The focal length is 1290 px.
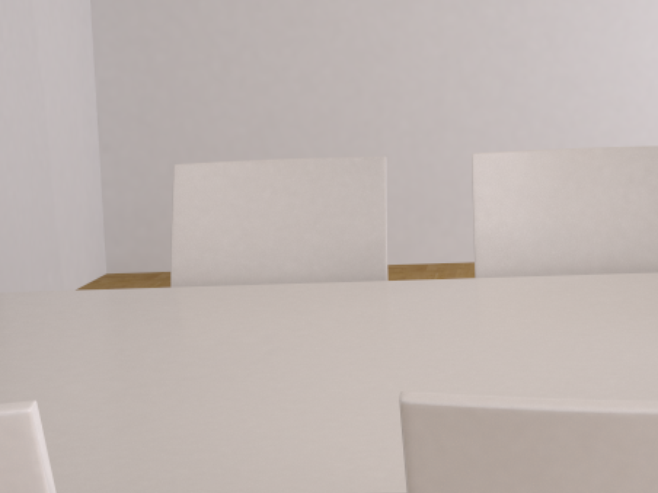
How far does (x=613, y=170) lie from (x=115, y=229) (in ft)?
16.7

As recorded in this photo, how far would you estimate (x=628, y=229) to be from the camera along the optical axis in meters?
2.73

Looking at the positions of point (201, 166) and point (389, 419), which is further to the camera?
point (201, 166)

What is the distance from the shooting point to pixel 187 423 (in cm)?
153

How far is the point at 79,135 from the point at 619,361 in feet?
18.9

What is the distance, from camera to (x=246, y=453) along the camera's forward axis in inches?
55.2

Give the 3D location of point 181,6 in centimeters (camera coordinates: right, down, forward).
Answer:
(-83, -135, 727)

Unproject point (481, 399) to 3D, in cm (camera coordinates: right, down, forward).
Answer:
(9, 9, 77)

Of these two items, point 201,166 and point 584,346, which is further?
point 201,166

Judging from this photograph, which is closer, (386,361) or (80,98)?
(386,361)

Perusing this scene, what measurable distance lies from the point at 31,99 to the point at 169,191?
1.20 metres

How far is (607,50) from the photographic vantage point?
22.8 feet

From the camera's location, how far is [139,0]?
7.30 metres

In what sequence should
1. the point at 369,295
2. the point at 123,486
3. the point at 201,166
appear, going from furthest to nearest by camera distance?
the point at 201,166 → the point at 369,295 → the point at 123,486

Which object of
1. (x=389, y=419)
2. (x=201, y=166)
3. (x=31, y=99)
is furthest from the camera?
(x=31, y=99)

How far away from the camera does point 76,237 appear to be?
706 centimetres

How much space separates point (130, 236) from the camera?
7.50 m

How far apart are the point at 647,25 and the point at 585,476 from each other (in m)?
6.49

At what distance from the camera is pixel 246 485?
1.29 meters

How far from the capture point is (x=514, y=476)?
785 mm

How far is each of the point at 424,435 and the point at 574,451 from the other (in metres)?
0.09

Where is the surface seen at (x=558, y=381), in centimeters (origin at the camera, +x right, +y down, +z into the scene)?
(29, 17, 162)

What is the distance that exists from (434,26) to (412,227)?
3.71 ft
